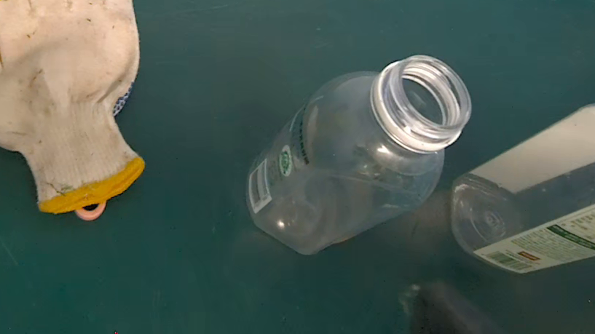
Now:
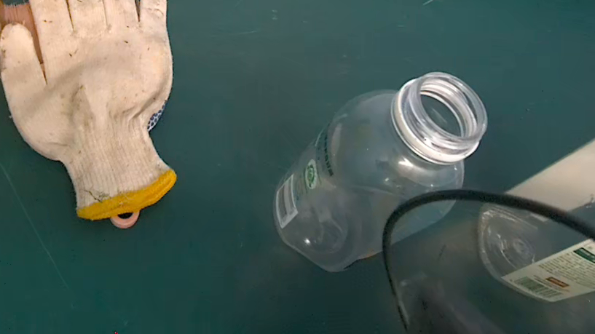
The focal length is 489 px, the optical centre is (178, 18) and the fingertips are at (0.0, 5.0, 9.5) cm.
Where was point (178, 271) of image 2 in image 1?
[147, 262]
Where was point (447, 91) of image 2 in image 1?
[429, 74]
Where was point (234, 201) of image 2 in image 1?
[205, 186]
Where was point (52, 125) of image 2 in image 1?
[9, 113]
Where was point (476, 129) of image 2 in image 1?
[459, 117]
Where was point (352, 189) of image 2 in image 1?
[328, 177]
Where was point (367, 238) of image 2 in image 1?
[342, 222]
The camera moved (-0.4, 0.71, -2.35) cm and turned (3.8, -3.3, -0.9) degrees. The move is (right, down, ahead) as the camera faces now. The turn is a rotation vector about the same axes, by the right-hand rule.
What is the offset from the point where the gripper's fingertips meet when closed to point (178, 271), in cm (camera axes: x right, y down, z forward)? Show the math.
Same point in image 1: (147, 262)
Lens distortion: small
Corrected for the turn = (147, 262) rotated by (-3.8, 3.3, 0.9) degrees = (170, 303)
Disparity in y = 303 - 271 = 32 px
Pixels from centre = 303 - 18 = 285 px
Depth = (focal length * move down - pixels from centre * move ahead) / disparity = (489 * 0.71 - 285 * (-2.35)) / 32 = (347.19 - (-669.75)) / 32 = 1016.94 / 32 = 31.8 cm
Right of the camera ≈ 0.0 cm
Down from the camera ≈ 15.3 cm
Offset = (right, down, depth) - fingertips = (0.0, 15.3, 31.8) - (0.0, 5.0, 9.5) = (0.0, 10.3, 22.3) cm
If I closed now, would that point be between the fingertips? no
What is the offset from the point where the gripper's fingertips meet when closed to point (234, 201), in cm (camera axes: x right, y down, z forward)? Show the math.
Same point in image 1: (205, 186)
Lens distortion: small
Corrected for the turn = (205, 186) rotated by (-3.8, 3.3, 0.9) degrees = (231, 225)
Disparity in y = 225 - 201 = 24 px
Pixels from centre = 225 - 18 = 207 px
Depth = (focal length * move down - pixels from centre * move ahead) / disparity = (489 * 0.71 - 207 * (-2.35)) / 24 = (347.19 - (-486.45)) / 24 = 833.64 / 24 = 34.7 cm
Right of the camera ≈ 3.9 cm
Down from the camera ≈ 12.0 cm
Offset = (right, down, depth) - fingertips = (3.9, 12.0, 34.7) - (0.0, 5.0, 9.5) = (3.9, 7.0, 25.2) cm
If I closed now, would that point be between the fingertips? no
